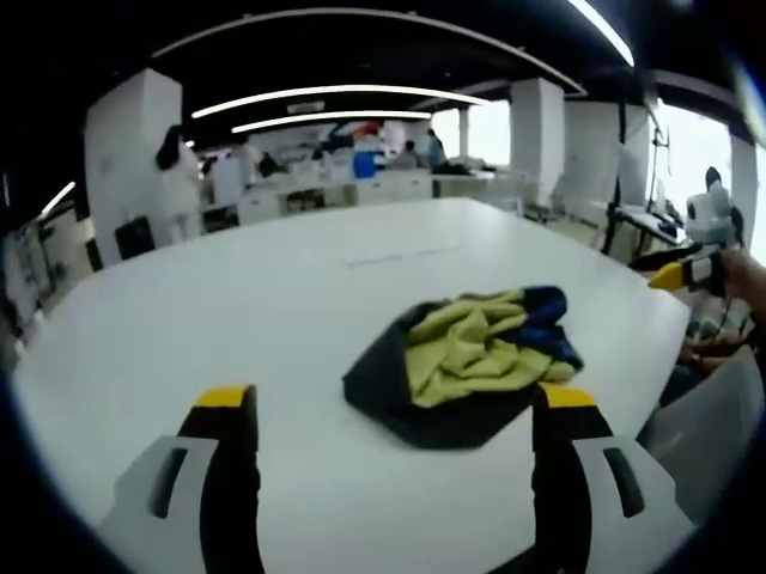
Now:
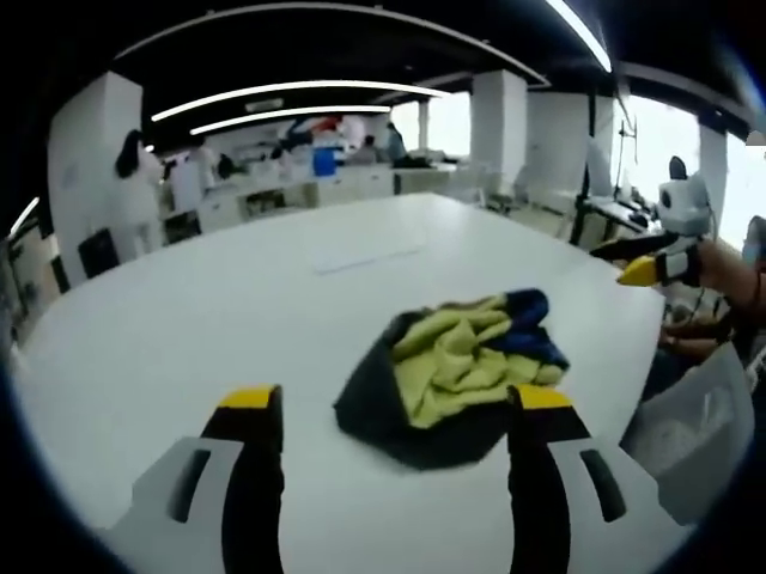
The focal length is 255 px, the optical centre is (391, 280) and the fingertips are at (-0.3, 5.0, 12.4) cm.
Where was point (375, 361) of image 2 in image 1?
[388, 343]
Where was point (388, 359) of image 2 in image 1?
[401, 342]
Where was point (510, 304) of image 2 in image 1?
[527, 299]
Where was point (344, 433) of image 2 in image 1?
[350, 406]
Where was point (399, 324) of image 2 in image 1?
[416, 311]
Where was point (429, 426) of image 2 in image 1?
[431, 405]
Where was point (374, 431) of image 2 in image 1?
[378, 406]
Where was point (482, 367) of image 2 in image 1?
[493, 357]
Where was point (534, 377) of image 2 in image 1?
[544, 371]
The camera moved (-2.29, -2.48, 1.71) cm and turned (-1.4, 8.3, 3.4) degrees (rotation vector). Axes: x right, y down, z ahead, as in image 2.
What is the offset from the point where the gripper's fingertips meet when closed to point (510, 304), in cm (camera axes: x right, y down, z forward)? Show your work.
In image 1: (527, 299)
Lens distortion: too large to triangulate
Depth by eye ≈ 33.0 cm
Right of the camera ≈ 16.6 cm
Down from the camera ≈ 3.3 cm
Offset = (right, down, depth) − fingertips = (16.6, 3.3, 33.0) − (-0.3, 5.0, 12.4) = (16.9, -1.7, 20.6) cm
Between the fingers? no
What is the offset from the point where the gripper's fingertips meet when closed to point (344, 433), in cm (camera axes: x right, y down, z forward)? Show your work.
In image 1: (350, 406)
Lens distortion: too large to triangulate
Depth by eye ≈ 22.2 cm
Right of the camera ≈ -4.9 cm
Down from the camera ≈ 15.5 cm
Offset = (right, down, depth) − fingertips = (-4.9, 15.5, 22.2) − (-0.3, 5.0, 12.4) = (-4.6, 10.5, 9.8) cm
Between the fingers? no
